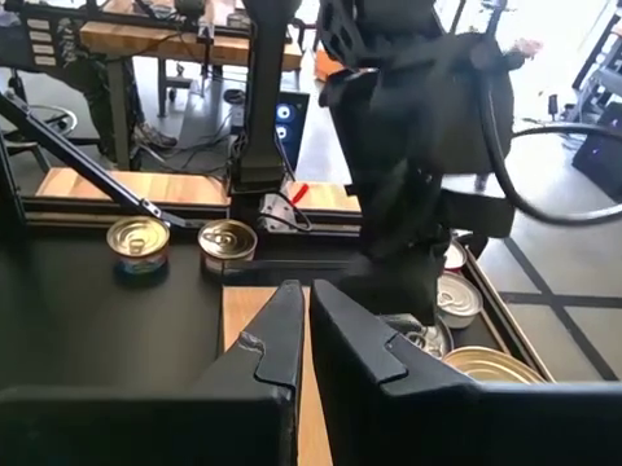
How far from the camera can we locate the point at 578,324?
6.452ft

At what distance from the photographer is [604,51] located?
3.737m

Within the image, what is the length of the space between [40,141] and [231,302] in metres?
0.364

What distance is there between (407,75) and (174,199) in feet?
1.821

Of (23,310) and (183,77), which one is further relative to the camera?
(183,77)

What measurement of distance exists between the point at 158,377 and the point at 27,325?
0.182 meters

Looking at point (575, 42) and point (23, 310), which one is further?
point (575, 42)

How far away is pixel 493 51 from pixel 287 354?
22.4 cm

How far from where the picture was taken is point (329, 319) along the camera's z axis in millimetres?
83

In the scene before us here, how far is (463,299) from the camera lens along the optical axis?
64.6cm

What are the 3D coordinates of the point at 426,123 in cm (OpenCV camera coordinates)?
(6.4, -6.1, 23.9)

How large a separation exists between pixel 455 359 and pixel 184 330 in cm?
35.3

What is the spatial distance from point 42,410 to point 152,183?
781 millimetres

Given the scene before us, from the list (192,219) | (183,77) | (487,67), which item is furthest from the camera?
(183,77)

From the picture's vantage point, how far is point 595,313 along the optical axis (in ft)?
6.707

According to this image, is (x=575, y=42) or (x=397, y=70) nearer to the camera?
(x=397, y=70)

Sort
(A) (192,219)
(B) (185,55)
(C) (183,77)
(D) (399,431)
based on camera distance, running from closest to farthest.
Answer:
(D) (399,431) → (A) (192,219) → (B) (185,55) → (C) (183,77)

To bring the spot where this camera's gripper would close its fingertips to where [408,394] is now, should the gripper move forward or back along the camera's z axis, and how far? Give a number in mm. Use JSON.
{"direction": "back", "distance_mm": 54}

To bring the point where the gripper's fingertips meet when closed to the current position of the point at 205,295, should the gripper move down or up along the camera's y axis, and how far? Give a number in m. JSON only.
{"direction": "down", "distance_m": 0.071}

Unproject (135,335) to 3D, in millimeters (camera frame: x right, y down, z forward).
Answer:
(-222, 130, 516)

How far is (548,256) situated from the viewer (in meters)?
2.338

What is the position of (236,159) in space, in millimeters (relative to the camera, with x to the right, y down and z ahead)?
(-110, -107, 610)

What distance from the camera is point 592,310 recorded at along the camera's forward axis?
2057 mm

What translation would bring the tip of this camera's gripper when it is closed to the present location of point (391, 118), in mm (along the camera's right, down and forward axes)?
(49, -89, 157)

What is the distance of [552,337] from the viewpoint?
186.7 cm

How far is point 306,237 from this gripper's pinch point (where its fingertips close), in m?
0.591

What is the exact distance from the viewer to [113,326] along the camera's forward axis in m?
0.519
